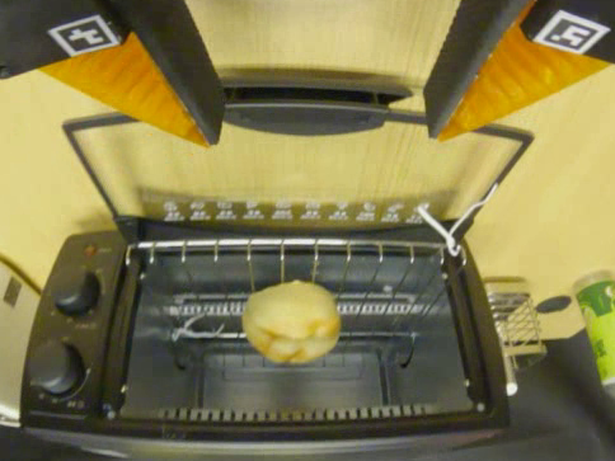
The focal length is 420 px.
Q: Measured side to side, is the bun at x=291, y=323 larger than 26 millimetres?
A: yes
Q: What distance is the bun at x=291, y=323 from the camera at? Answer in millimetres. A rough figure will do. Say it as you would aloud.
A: two hundred sixty-four millimetres
